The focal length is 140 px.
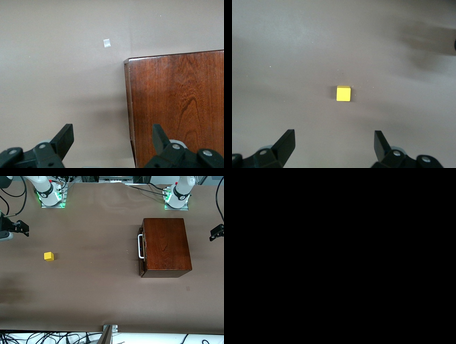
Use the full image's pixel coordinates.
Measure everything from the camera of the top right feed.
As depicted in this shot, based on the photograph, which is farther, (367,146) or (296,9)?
(367,146)

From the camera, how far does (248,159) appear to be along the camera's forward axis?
0.103 m

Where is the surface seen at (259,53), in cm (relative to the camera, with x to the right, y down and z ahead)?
(-33.3, -12.2, 52.1)

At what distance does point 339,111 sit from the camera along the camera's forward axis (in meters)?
0.558

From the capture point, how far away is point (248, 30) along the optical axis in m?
0.508

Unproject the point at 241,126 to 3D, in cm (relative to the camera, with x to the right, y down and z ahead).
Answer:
(-44.0, 17.8, 57.0)

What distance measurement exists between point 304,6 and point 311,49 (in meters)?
0.157

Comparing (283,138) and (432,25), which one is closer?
(283,138)

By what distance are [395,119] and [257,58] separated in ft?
1.994

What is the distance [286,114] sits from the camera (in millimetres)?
561

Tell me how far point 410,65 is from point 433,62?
91 millimetres

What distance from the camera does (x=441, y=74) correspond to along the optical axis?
53.2 cm

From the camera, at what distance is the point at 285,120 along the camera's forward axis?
565 millimetres

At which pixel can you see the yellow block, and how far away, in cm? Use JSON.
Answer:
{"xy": [344, 93], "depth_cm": 49.3}

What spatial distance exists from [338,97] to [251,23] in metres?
0.428

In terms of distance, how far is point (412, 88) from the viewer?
54.2cm

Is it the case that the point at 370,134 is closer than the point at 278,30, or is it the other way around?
the point at 278,30

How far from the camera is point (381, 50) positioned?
0.519 metres
